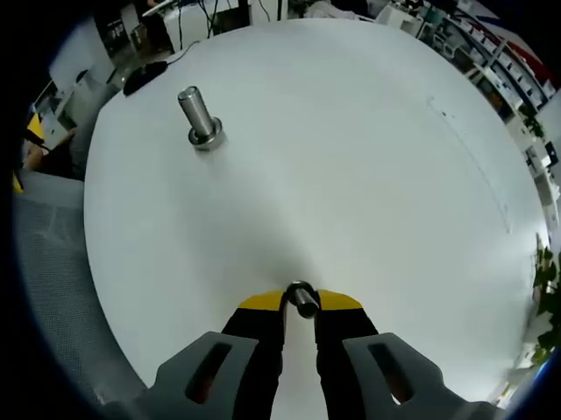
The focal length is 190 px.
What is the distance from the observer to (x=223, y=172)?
6.27 inches

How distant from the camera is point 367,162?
168 millimetres

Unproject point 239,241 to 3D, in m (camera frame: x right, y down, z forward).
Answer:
(-0.041, 0.026, 0.142)

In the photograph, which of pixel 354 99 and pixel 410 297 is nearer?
pixel 410 297

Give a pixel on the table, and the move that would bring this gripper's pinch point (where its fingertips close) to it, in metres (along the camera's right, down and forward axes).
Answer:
(368, 175), offset (0.061, -0.088, 0.035)

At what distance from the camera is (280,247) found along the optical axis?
0.142 metres

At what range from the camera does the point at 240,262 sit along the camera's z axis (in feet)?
0.450

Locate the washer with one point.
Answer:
(302, 297)

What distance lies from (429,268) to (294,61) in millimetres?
328

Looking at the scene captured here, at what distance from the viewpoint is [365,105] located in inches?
7.64

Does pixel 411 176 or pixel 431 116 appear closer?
pixel 411 176

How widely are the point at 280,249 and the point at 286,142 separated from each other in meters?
0.101

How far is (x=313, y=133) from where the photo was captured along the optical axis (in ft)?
0.575

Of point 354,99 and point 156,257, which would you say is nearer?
point 156,257

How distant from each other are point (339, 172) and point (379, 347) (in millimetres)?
143

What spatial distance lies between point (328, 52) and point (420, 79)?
0.203 metres

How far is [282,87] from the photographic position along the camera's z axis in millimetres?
198

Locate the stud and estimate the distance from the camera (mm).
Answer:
[200,120], 134 mm

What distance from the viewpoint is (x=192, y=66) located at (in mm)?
226

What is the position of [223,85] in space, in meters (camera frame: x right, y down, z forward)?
(-0.093, -0.171, 0.200)
